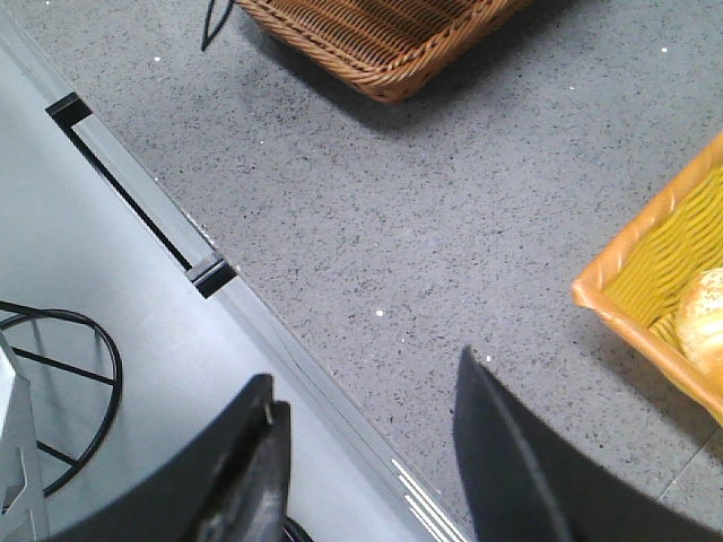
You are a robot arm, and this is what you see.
is the yellow basket at (x=634, y=282) more right than the gripper fingers
True or false?

true

Ignoring left-right and up-down, how far ahead of the fingers along the tool axis is the yellow basket at (x=634, y=282)?

Close to 17.0 cm.

